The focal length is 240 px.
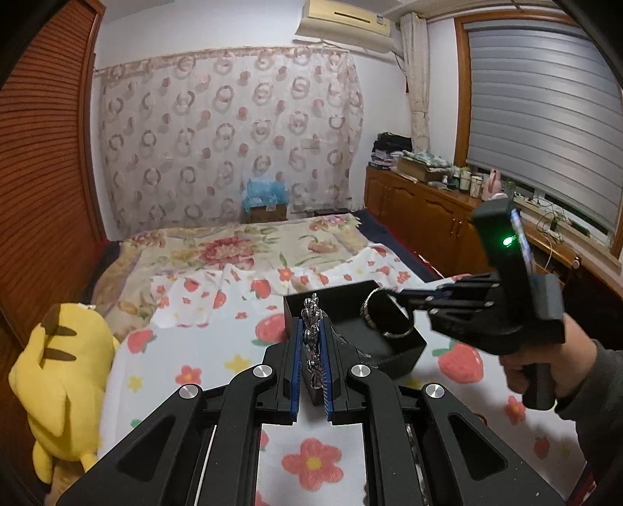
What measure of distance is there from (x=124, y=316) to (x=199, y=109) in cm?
165.5

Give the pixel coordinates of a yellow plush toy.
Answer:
(58, 373)

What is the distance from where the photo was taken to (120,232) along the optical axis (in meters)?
1.648

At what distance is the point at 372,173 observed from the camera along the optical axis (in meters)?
2.109

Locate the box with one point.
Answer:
(405, 352)

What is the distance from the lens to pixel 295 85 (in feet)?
5.202

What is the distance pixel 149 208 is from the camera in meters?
1.667

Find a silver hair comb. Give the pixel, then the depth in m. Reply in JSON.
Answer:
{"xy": [312, 338], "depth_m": 0.118}

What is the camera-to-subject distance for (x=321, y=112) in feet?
5.767

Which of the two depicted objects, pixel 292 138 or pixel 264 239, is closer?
pixel 264 239

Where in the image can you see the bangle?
[385,315]

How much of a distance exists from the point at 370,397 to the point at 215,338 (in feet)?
0.917

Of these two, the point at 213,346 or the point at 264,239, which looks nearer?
the point at 213,346

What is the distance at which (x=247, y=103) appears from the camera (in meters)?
1.556

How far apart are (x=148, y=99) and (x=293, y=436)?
2.201 meters

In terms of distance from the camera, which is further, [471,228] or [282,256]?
[471,228]

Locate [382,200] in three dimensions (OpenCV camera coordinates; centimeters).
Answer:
(65.4, -59.2, 207.8)

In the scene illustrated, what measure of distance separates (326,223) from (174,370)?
1.233m

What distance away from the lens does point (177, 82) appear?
1244mm

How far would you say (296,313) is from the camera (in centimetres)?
30.5

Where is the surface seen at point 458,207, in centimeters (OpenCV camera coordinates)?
(93.4, -36.4, 128.9)
